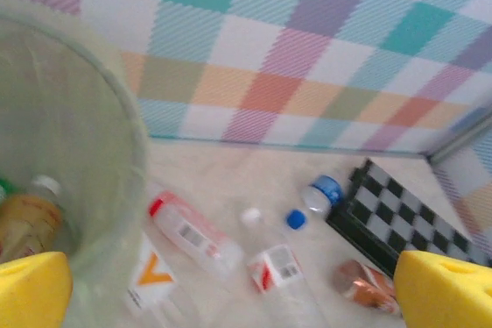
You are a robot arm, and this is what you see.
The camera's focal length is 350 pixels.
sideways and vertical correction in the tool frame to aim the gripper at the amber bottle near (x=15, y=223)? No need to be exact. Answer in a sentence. Go 206 mm left and 142 mm down.
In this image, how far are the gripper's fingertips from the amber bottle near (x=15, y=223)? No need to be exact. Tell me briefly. About 316 mm straight-line.
